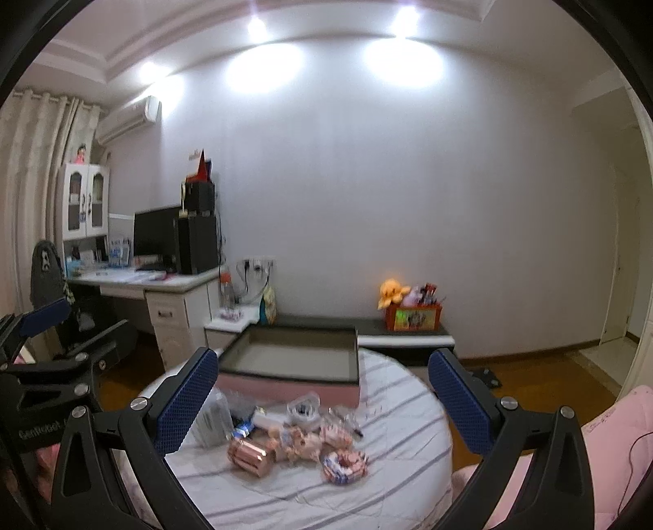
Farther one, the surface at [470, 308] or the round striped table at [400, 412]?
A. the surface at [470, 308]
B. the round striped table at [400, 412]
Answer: A
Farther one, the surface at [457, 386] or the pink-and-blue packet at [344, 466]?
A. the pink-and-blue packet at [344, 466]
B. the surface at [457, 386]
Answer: A
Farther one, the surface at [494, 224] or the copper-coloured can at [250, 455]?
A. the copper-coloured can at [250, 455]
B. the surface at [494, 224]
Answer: B
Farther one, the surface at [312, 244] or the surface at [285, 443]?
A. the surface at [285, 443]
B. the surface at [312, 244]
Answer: B
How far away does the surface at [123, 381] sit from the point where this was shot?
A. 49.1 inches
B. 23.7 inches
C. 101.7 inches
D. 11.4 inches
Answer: A
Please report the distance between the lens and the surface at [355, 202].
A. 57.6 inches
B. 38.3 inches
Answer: A
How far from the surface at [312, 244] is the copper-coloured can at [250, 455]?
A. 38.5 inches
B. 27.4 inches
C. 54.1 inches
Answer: C
